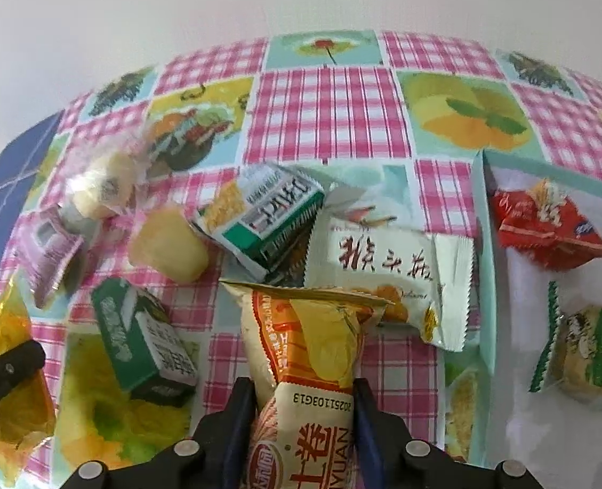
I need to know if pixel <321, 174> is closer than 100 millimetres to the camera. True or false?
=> False
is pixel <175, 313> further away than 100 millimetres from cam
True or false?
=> True
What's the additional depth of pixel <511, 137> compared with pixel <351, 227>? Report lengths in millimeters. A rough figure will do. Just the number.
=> 39
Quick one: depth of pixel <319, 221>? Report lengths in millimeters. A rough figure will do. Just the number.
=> 187
